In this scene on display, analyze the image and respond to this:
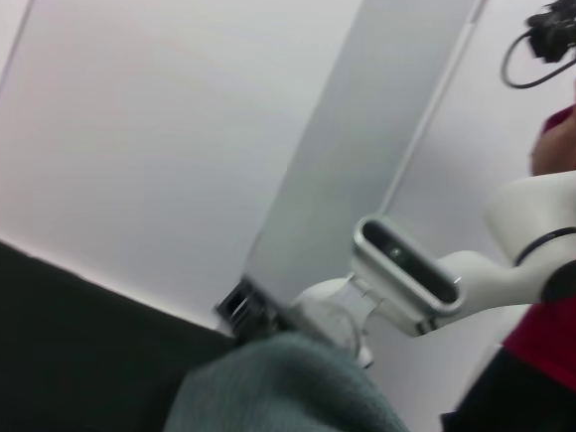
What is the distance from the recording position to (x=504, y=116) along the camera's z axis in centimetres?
118.7

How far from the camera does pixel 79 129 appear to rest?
2.679 feet

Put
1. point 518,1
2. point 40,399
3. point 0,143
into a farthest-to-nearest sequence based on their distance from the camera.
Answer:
point 518,1 > point 0,143 > point 40,399

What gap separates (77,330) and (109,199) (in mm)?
200

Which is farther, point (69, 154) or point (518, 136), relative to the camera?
point (518, 136)

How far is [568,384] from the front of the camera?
35.63 inches

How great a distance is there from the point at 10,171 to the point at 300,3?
450 mm

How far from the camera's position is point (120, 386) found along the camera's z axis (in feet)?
2.11

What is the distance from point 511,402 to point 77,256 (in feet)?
2.28

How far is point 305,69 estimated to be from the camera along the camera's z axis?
2.744 ft

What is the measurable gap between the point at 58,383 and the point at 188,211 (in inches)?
12.61

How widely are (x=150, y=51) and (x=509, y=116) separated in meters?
0.72

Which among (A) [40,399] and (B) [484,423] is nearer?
(A) [40,399]

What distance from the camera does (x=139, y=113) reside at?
2.690 ft

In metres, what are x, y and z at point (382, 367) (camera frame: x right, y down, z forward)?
(0.198, 0.318, 1.269)

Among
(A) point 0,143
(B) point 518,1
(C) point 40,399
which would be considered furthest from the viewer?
(B) point 518,1

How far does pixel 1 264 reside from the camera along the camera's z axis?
78.4 cm

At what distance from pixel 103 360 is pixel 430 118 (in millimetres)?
768

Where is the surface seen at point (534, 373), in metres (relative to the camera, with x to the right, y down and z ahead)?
(0.378, 0.243, 0.939)

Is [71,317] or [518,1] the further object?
[518,1]

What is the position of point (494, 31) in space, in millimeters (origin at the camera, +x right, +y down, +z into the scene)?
(382, -343, 1142)

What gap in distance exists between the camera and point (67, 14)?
782mm

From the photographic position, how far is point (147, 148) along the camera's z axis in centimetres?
83.0
